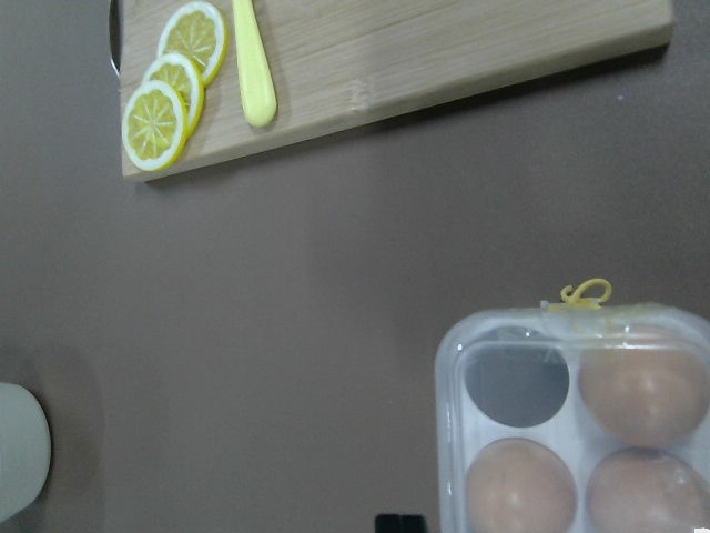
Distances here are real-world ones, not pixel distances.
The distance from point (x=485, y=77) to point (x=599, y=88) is 52 mm.
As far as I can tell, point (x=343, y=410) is 286 mm from the camera.
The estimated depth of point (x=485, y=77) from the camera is 245 mm.
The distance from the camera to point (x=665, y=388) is 168 mm.
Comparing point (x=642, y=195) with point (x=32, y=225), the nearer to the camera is point (x=642, y=195).
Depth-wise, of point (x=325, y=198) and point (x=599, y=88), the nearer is point (x=599, y=88).
